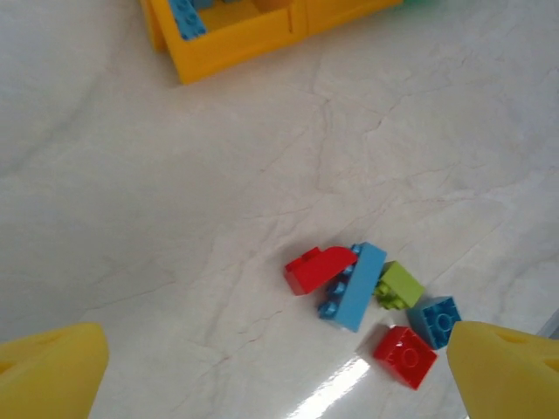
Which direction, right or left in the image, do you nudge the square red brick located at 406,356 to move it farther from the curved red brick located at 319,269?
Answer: right
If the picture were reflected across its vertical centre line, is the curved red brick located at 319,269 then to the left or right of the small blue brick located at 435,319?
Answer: right
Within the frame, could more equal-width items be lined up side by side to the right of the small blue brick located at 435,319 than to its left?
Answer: no
